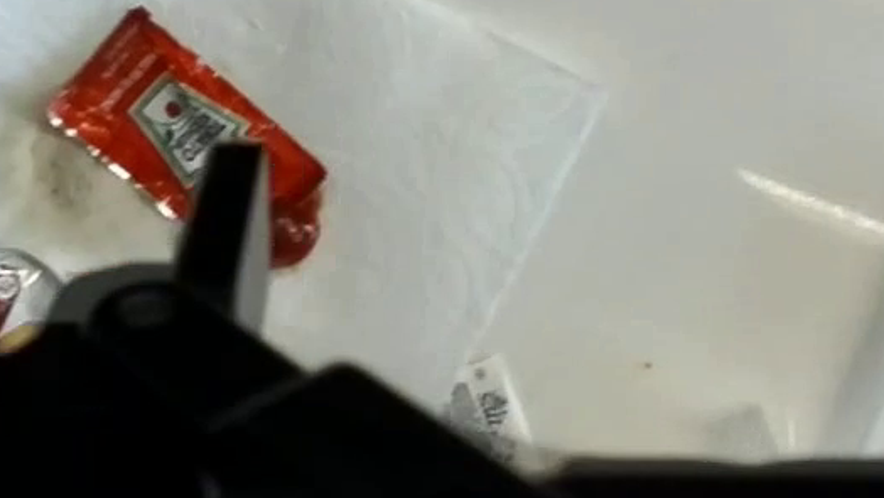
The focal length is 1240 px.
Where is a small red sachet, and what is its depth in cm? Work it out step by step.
Pixel: (149, 108)
Opposite edges: (155, 205), (246, 98)
Size in the image = √((246 − 155)² + (205 − 98)²) = 140 px
Physical size ≈ 3.9 cm
Depth = focal length × physical size ÷ size in the image = 1240 × 3.9 ÷ 140 = 34.5 cm
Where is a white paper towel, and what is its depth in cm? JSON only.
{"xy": [442, 122], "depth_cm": 34.2}
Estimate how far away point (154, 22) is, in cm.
33.0
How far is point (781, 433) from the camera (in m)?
0.37
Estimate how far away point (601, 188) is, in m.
0.35
